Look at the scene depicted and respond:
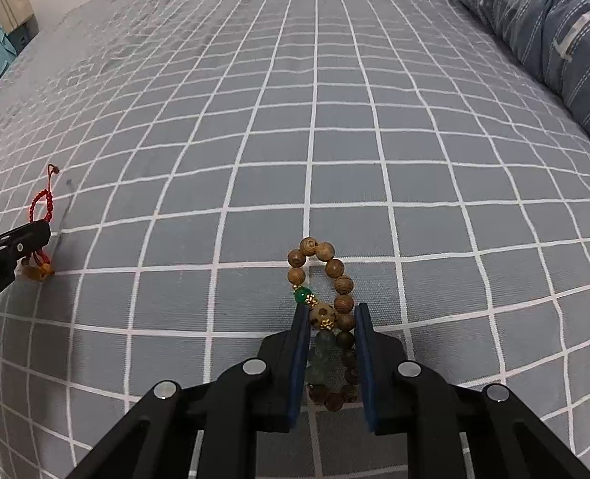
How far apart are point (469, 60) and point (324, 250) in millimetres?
372

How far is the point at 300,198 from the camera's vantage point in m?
0.175

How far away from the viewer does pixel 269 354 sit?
0.083 metres

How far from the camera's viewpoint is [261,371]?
71 millimetres

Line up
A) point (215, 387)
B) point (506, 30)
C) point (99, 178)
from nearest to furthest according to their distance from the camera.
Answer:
point (215, 387)
point (99, 178)
point (506, 30)

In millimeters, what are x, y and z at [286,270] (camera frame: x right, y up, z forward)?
(-4, -16, 152)

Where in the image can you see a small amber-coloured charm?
(43, 270)

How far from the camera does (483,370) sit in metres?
0.113

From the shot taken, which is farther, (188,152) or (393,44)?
(393,44)

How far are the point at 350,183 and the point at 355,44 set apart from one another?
0.803 ft

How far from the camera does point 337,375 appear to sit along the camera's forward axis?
10.4 cm

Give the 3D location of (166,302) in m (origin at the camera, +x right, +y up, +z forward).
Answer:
(-0.071, -0.034, 0.146)

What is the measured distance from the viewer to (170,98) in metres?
0.256

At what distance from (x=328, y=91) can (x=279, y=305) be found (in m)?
0.196

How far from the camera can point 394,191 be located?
173mm

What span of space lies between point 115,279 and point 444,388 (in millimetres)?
176

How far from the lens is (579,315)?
11.1cm

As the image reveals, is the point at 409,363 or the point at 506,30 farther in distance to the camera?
the point at 506,30
